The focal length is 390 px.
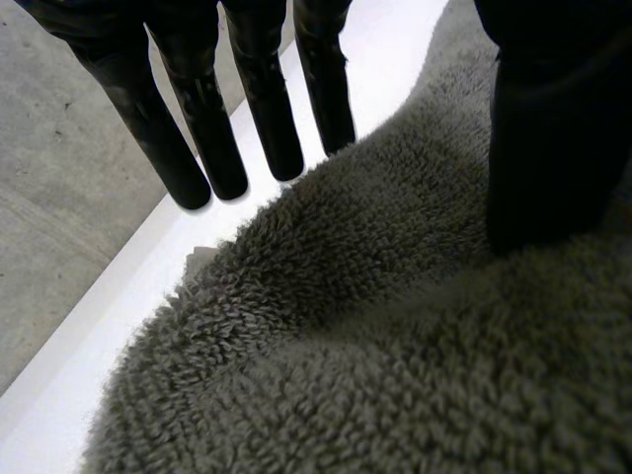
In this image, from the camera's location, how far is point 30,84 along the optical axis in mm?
481

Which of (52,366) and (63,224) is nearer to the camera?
(52,366)

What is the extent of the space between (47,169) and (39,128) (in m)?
0.05

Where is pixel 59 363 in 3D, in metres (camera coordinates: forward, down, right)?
(0.386, 0.124, -0.259)

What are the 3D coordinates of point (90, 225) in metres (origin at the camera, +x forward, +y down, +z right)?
(0.522, -0.020, -0.307)

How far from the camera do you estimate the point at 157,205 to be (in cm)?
57.5

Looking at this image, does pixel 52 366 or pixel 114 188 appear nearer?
pixel 52 366

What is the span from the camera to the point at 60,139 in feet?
1.65

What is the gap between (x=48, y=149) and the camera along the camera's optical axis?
0.49 meters

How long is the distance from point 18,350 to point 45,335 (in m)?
0.03

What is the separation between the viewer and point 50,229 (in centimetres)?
49.4

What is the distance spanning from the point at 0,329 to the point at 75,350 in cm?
16.4

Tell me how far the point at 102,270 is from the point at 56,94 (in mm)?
237

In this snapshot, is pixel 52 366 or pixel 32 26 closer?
pixel 52 366

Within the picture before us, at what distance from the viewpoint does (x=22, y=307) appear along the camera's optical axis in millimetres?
475

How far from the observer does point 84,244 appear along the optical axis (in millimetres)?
518

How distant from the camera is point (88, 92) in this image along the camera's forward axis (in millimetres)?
521

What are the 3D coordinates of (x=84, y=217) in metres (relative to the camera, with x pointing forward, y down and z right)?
(0.518, -0.030, -0.313)

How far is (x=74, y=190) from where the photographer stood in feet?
1.68

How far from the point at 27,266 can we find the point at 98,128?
0.661 ft

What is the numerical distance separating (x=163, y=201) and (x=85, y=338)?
0.23m
